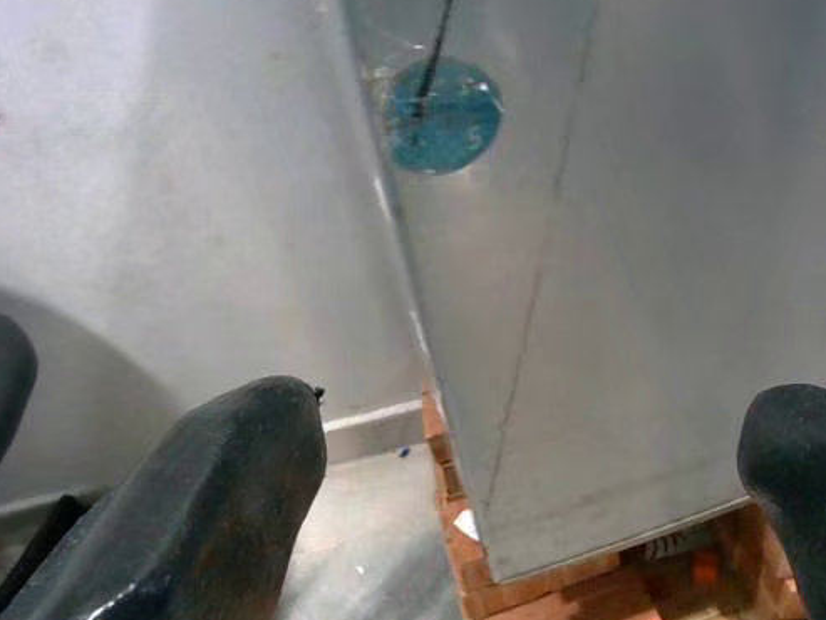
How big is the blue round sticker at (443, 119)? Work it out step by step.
Real size ≈ 6.6 cm
Opposite edges: (443, 57), (443, 171)
Apparent size = 171 − 57 = 114 px
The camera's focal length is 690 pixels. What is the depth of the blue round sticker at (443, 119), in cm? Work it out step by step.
Distance = focal length × real size / apparent size = 690 × 6.6 / 114 = 39.9 cm
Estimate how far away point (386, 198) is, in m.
0.438
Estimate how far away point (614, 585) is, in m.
0.850
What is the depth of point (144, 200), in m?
0.870
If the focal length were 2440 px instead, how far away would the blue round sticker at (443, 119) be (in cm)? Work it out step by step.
Distance = focal length × real size / apparent size = 2440 × 6.6 / 114 = 141.3 cm
